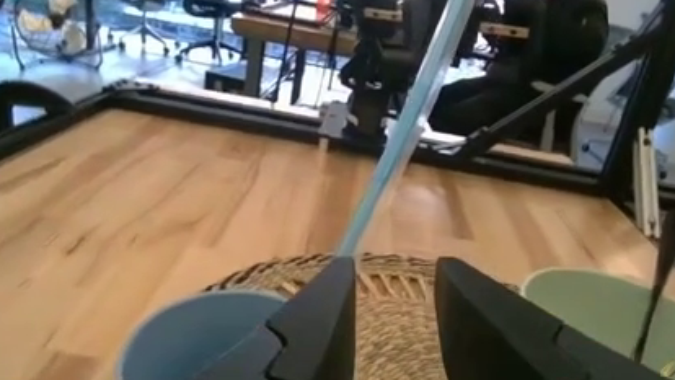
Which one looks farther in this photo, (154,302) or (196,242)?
(196,242)

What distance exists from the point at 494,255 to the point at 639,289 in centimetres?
19.0

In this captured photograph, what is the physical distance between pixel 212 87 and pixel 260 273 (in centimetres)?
238.0

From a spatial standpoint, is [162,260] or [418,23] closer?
[162,260]

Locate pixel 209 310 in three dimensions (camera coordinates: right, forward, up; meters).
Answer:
(-0.051, 0.212, -0.048)

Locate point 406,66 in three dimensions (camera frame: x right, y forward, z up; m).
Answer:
(0.091, 0.691, 0.162)

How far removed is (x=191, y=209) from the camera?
0.52 m

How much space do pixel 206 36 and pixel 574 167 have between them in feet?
12.75

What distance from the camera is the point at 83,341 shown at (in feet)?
1.08

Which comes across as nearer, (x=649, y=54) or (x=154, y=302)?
(x=154, y=302)

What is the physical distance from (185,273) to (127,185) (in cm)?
17.4

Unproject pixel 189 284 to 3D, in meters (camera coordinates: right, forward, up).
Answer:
(-0.112, 0.403, -0.072)

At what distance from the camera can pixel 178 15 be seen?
4.16 meters

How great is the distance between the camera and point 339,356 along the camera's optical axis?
7.7cm

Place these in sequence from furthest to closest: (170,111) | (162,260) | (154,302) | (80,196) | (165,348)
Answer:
(170,111) → (80,196) → (162,260) → (154,302) → (165,348)

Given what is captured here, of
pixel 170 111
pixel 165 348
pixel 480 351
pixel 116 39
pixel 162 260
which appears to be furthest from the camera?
pixel 116 39

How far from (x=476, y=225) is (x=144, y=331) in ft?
1.50

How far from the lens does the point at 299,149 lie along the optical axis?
72.5cm

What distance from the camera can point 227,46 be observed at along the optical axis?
13.693 feet

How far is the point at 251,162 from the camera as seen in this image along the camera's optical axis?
2.164 feet

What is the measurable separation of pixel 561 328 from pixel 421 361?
0.30 metres

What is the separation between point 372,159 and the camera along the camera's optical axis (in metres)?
0.74

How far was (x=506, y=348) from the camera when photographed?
6.9 centimetres
